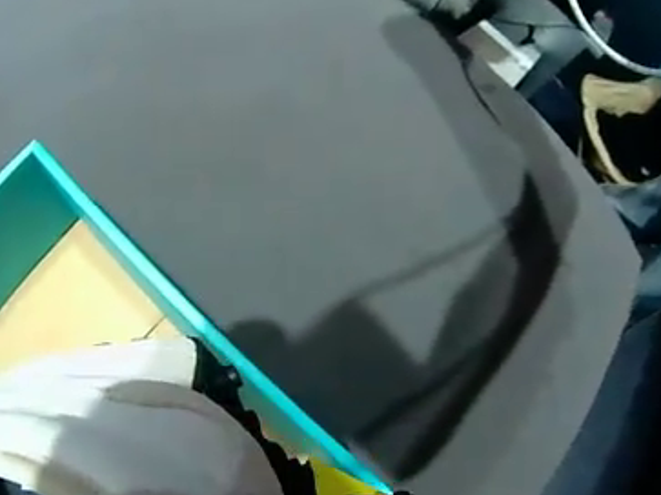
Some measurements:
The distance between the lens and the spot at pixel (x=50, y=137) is 0.365 meters.
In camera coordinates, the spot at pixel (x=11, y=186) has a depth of 0.222 meters.
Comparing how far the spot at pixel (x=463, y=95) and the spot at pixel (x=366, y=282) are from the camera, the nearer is the spot at pixel (x=366, y=282).
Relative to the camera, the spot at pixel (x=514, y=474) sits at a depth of 0.382 meters.
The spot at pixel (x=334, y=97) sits 0.470 meters from the camera.
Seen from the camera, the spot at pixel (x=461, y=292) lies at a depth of 0.430 meters.
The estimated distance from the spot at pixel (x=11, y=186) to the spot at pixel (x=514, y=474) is 0.605 meters.
